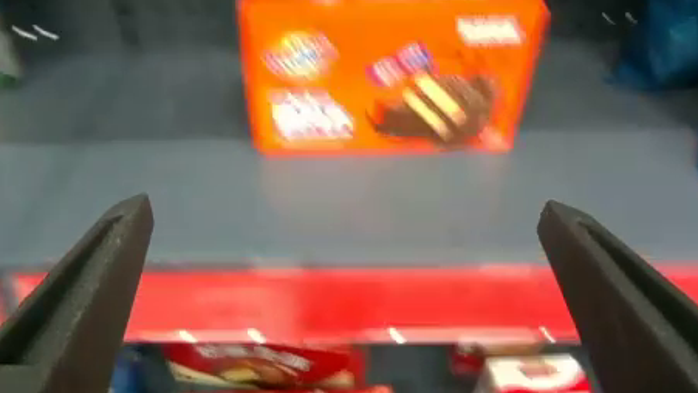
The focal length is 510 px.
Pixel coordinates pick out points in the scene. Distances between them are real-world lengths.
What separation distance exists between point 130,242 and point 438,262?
0.206 meters

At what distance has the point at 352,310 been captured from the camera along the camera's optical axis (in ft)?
0.930

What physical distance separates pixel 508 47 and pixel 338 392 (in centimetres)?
38.3

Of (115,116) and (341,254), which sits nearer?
(341,254)

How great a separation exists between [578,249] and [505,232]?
199 mm

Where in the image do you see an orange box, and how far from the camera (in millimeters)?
(386, 58), 319 millimeters

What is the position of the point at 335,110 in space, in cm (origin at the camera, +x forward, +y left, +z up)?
(33.8, 1.0, 5.6)

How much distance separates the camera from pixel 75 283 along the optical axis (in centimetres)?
8.9

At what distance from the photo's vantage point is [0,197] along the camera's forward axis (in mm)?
318

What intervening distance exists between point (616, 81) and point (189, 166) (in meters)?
0.357

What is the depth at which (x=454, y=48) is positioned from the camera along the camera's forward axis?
1.050ft

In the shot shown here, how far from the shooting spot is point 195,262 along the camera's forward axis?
0.909 feet

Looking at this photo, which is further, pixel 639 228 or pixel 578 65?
pixel 578 65

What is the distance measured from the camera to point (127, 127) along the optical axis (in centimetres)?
38.2

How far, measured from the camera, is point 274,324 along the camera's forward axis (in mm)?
284

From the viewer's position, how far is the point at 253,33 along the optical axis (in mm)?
300

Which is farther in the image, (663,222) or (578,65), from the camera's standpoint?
(578,65)

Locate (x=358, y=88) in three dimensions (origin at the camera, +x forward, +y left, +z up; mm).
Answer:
(330, -5, 68)
